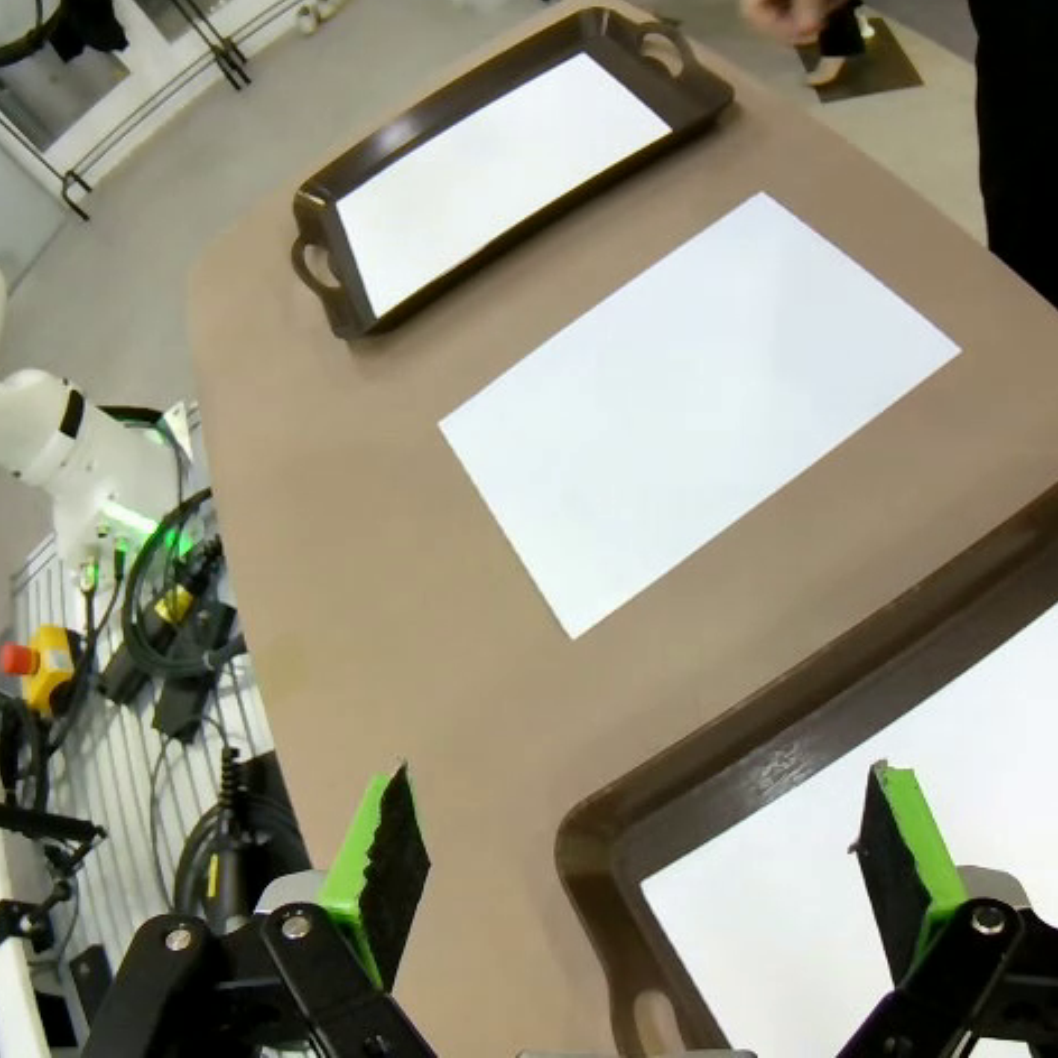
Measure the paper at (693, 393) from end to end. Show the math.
Actual size ≈ 30.1 cm
Opposite edges: (505, 531), (863, 269)
Size in pixels = √((863 − 505)² + (531 − 269)²) = 444 px
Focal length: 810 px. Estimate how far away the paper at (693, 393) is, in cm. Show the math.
Depth = focal length × actual size / size in pixels = 810 × 30.1 / 444 = 54.9 cm
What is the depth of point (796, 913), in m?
0.372
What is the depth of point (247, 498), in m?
0.620
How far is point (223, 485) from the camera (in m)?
0.637
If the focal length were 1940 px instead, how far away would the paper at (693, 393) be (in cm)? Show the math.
Depth = focal length × actual size / size in pixels = 1940 × 30.1 / 444 = 131.5 cm
